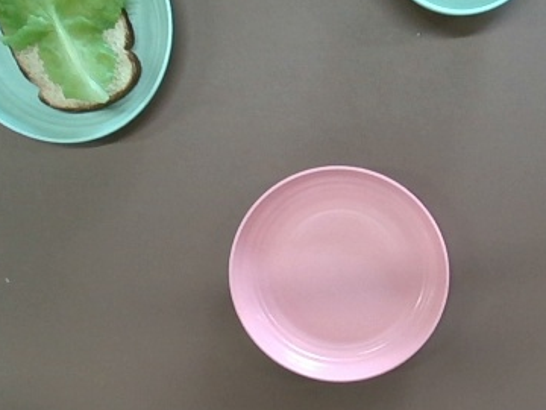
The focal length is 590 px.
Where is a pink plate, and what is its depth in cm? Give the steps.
Location: (337, 266)
Edge pixels: (229, 273), (448, 273)
Apparent span = 448 - 229 = 219 px
Actual span ≈ 19.8 cm
Depth = focal length · actual span / apparent span = 590 · 19.8 / 219 = 53.3 cm
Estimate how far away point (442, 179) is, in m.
0.53
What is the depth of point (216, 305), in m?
0.56
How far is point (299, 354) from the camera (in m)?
0.56
